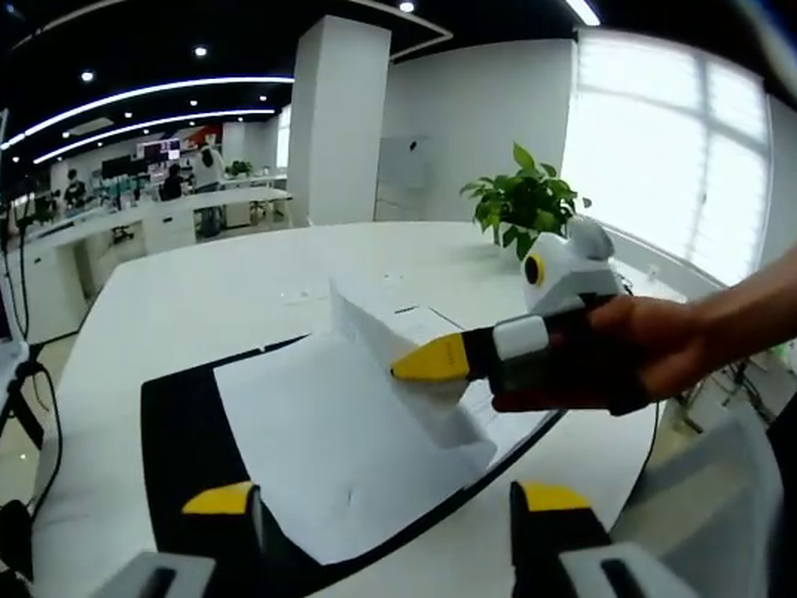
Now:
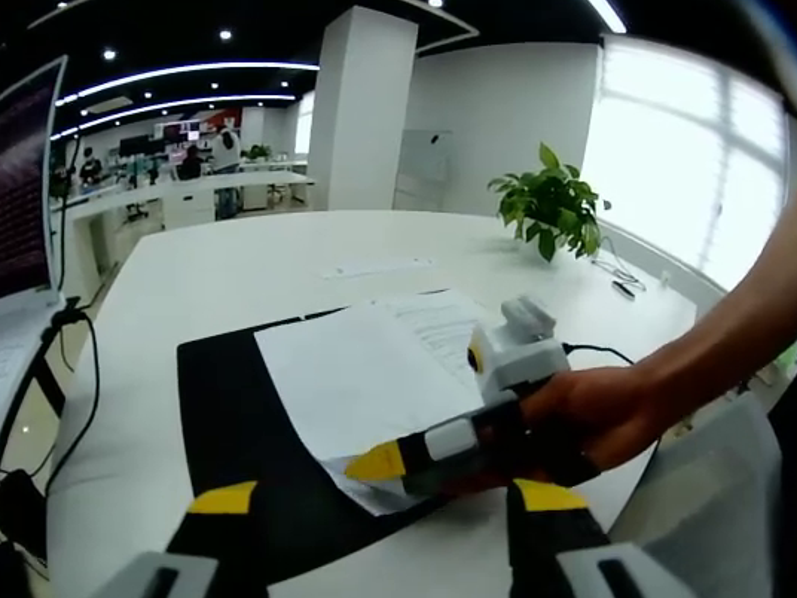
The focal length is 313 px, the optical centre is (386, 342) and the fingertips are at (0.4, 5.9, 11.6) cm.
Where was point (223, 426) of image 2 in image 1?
[181, 468]
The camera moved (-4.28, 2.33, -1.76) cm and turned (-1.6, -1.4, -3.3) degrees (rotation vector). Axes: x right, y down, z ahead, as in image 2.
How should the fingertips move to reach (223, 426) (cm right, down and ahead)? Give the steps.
Same point in image 1: (181, 468)
Lens distortion: too large to triangulate
Depth: about 26.6 cm
Right of the camera: about -15.7 cm
Down from the camera: about 8.0 cm
From the fingertips = (right, down, depth) - fingertips = (-15.7, 8.0, 26.6) - (0.4, 5.9, 11.6) = (-16.1, 2.1, 15.0) cm
If I closed now, would that point be between the fingertips? no
